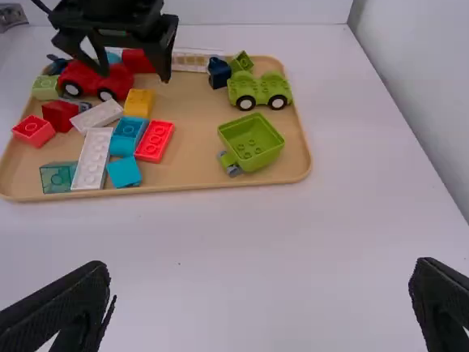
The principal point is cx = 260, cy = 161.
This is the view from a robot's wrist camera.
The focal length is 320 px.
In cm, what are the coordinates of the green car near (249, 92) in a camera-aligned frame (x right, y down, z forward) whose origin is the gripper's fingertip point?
[-1.7, -13.5, 36.8]
